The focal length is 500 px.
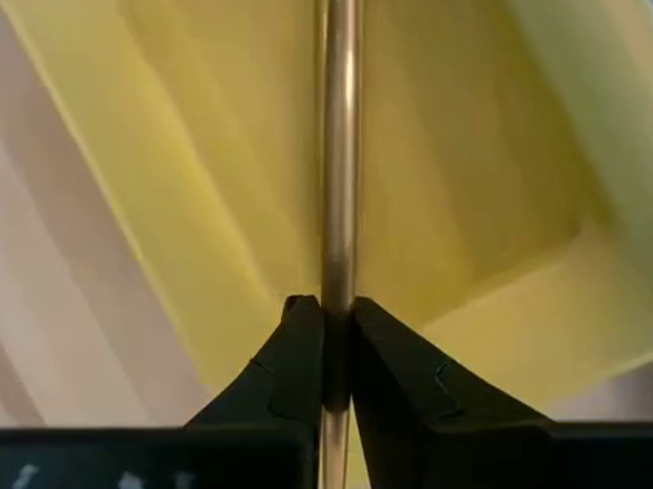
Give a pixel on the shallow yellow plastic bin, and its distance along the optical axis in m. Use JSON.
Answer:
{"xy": [176, 165], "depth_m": 0.180}

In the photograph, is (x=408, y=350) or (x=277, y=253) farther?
(x=277, y=253)

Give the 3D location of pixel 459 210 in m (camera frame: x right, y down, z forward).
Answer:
(0.046, -0.012, 0.178)

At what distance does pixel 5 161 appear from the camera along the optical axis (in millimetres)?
192

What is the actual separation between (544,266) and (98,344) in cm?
17.1

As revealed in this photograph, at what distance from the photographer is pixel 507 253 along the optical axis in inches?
7.00

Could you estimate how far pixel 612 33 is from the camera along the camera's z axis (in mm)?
120

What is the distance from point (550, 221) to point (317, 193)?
8.1cm

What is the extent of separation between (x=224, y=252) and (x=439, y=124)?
3.48 inches

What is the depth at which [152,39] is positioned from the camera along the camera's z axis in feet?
0.594

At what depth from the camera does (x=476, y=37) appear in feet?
0.559

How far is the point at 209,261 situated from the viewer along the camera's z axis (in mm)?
176

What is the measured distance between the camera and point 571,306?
151 mm

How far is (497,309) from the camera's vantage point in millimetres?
172

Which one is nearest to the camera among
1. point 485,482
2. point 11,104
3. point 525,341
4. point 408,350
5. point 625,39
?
point 485,482

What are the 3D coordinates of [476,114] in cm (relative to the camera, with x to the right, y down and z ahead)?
(5.1, -4.4, 17.4)

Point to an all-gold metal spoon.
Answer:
(340, 134)

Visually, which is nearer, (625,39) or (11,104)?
(625,39)

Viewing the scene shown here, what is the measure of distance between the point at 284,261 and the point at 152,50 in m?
0.093
